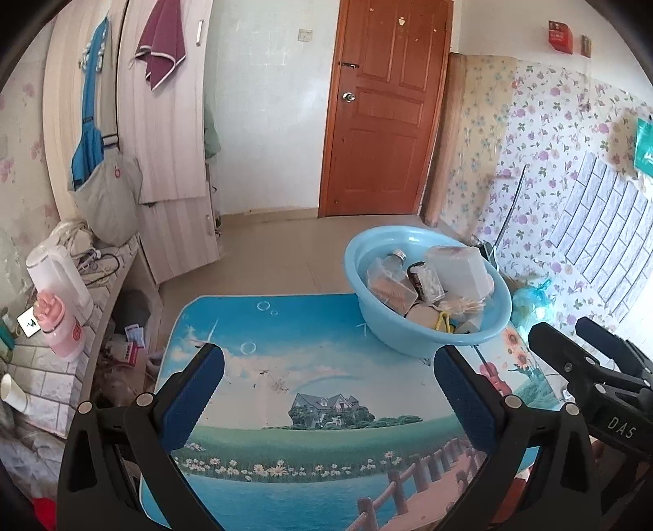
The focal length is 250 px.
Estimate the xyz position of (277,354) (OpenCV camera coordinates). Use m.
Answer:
(-0.064, 0.102, 0.303)

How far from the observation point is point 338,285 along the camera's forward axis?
1248mm

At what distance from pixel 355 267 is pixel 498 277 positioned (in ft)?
0.755

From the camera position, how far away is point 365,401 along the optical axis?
0.259 m

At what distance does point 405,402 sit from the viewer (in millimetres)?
259

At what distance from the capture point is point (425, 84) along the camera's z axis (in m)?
1.298

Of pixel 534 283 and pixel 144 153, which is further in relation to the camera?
pixel 534 283

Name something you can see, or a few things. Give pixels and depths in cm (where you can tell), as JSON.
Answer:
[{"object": "white kettle", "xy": [57, 278]}, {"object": "small bottle", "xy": [394, 259], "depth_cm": 39.3}, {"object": "light blue plastic basin", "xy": [408, 339]}]

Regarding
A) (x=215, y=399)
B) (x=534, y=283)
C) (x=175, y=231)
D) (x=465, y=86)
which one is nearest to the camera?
(x=215, y=399)

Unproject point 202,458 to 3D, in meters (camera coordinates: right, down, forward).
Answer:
(-0.128, 0.189, 0.180)

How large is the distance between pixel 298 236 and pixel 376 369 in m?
1.342

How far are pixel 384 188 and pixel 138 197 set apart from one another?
5.257ft

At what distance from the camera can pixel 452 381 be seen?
8.6cm

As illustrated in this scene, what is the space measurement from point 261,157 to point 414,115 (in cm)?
110.3

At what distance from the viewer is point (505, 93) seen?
94.5 centimetres

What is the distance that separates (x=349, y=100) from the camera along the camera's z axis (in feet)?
4.234

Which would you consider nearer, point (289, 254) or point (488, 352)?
point (488, 352)

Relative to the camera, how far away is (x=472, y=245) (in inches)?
61.73
